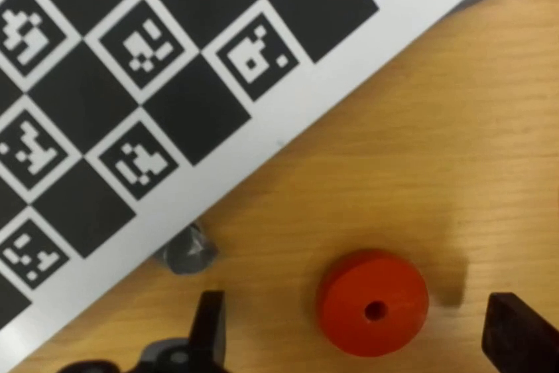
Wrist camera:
What's the depth to the red token?
Options: 10 in | 15 in | 6 in | 24 in
Answer: 6 in
Would the red token make it through a 0.9 in-wide passage?
Options: No | Yes
Answer: No
